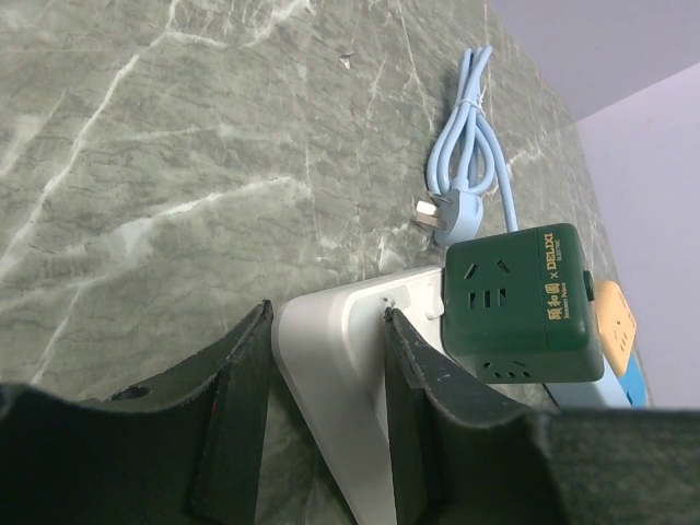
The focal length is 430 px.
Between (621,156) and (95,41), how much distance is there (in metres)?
0.808

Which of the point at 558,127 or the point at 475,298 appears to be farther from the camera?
the point at 558,127

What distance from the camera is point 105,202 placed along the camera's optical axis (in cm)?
13.9

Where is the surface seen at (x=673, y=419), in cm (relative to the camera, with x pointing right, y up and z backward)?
(2.5, -1.2, -3.2)

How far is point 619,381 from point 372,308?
301mm

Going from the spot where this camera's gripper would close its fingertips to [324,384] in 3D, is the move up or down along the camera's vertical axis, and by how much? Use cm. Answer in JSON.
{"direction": "down", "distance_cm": 2.0}

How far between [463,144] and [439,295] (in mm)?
171

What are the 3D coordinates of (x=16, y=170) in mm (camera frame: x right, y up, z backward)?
(-97, 28, -124)

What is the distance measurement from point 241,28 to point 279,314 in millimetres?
150

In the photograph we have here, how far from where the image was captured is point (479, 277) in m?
0.182

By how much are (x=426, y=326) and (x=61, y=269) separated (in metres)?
0.126

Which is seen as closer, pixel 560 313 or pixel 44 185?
pixel 44 185

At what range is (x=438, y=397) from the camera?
73 millimetres

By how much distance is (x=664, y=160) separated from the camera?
678mm

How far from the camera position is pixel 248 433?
99mm

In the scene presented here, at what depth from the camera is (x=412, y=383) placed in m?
0.083

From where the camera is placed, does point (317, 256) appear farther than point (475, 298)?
Yes

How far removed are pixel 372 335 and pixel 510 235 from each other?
0.281ft

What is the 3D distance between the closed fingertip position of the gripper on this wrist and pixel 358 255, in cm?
7.8

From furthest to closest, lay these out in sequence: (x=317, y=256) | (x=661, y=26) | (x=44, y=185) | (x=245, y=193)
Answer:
(x=661, y=26), (x=317, y=256), (x=245, y=193), (x=44, y=185)

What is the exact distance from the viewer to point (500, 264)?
181mm

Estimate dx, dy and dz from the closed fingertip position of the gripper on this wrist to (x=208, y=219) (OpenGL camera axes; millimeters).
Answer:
(-48, 35, -16)

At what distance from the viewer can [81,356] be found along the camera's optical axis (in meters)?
0.122

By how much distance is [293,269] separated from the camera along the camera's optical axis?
0.189 metres

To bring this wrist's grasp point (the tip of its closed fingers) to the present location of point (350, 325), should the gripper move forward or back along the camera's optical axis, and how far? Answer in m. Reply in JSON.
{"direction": "back", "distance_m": 0.018}

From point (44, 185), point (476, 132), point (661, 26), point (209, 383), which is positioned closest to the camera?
point (209, 383)

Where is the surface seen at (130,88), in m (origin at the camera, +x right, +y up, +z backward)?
(-0.081, 0.066, -0.157)
